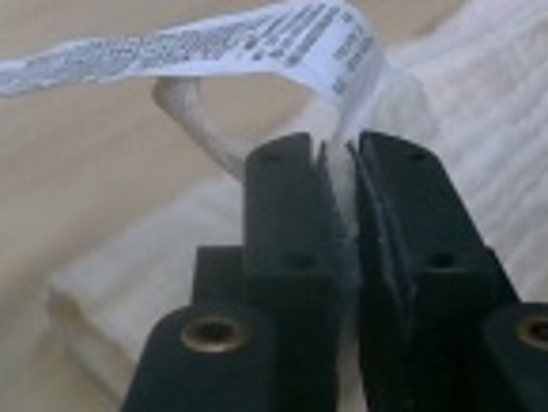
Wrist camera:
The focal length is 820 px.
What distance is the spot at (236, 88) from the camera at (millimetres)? 251 mm
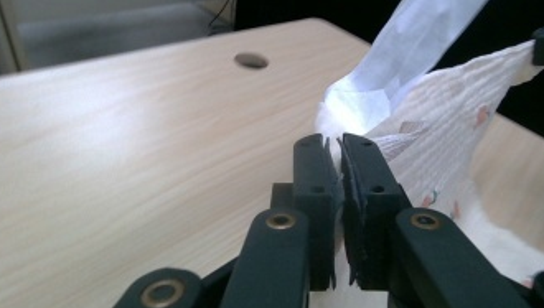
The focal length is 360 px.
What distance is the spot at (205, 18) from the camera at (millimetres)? 2197 mm
